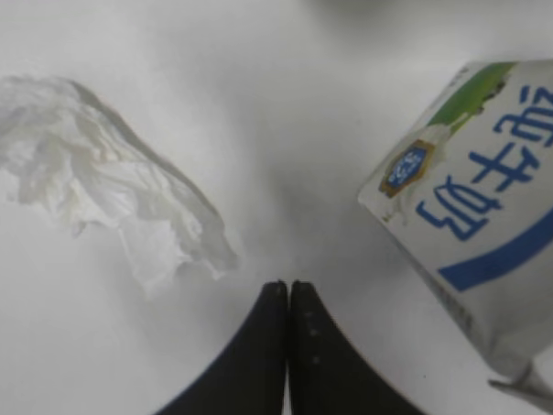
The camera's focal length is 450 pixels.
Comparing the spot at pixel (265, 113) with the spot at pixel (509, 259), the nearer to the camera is the spot at pixel (509, 259).
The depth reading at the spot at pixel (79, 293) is 173 millimetres.
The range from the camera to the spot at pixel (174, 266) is 140 millimetres.
